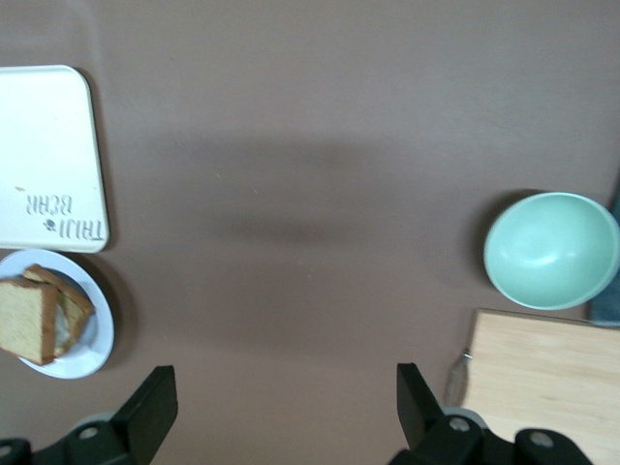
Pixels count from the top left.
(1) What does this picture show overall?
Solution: A brownish-grey tabletop seen from above, with bread on a white plate, a mint-green bowl, a pale wooden board, a white rounded-corner item with lettering, and black gripper fingers at the bottom edge.
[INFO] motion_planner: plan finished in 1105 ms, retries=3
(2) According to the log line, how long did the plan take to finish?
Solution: 1105 ms
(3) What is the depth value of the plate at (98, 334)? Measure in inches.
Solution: 23.0 inches
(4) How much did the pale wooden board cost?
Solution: The photo doesn't show its price, so I can't tell.
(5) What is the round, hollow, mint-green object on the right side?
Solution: A bowl
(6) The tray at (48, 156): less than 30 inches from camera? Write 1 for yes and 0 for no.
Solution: 1
